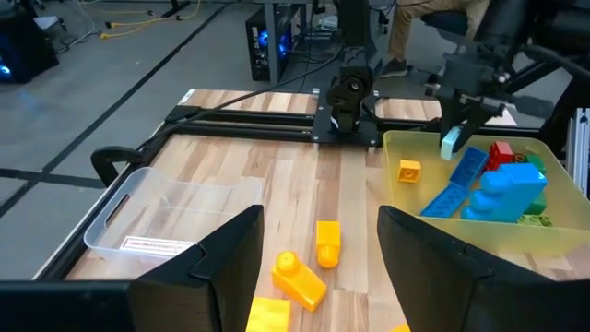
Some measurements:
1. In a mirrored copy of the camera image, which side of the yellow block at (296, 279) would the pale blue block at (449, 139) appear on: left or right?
Left
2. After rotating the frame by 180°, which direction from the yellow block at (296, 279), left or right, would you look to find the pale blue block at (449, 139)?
Left
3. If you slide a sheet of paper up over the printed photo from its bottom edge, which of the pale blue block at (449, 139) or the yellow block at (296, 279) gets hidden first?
The yellow block
